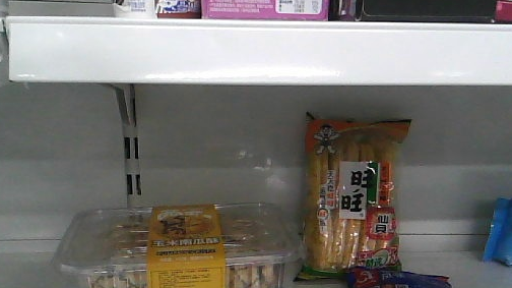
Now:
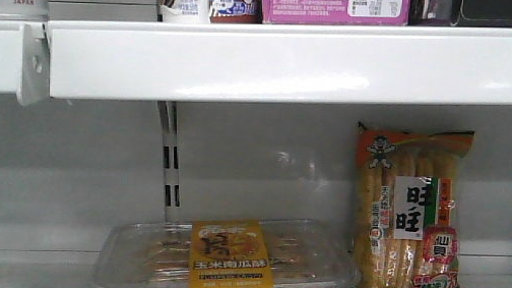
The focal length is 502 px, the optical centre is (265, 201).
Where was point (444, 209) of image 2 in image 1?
[384, 190]
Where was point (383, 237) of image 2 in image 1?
[330, 217]
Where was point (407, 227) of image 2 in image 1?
[352, 208]
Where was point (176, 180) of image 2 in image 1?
[137, 170]
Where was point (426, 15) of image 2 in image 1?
[340, 12]
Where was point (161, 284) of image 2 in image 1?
[120, 261]
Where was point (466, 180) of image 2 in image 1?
[405, 164]
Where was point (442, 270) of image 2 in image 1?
[383, 246]
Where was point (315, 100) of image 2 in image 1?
[237, 82]
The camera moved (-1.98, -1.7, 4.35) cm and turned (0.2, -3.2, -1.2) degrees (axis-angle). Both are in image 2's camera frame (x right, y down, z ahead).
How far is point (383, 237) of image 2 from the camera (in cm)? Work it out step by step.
Same point in image 1: (330, 217)
Lens distortion: small
With the camera's turn undone = (330, 217) rotated by (-0.2, 3.2, 1.2) degrees = (358, 221)
Parallax in x = 358 - 383 = -25 px
Pixels from centre = 358 - 265 = 93 px
Depth = (focal length * move right - pixels from centre * move ahead) / parallax = (502 * (-1.98) - 93 * 4.35) / (-25) = (-993.96 - 404.55) / (-25) = -1398.51 / (-25) = 55.9 cm
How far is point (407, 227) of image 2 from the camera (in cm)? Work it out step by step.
Same point in image 1: (352, 208)
Lens distortion: small
With the camera's turn undone = (352, 208) rotated by (-0.2, 3.2, 1.2) degrees = (381, 212)
Parallax in x = 381 - 407 = -26 px
Pixels from centre = 381 - 265 = 116 px
Depth = (focal length * move right - pixels from centre * move ahead) / parallax = (502 * (-1.98) - 116 * 4.35) / (-26) = (-993.96 - 504.6) / (-26) = -1498.56 / (-26) = 57.6 cm
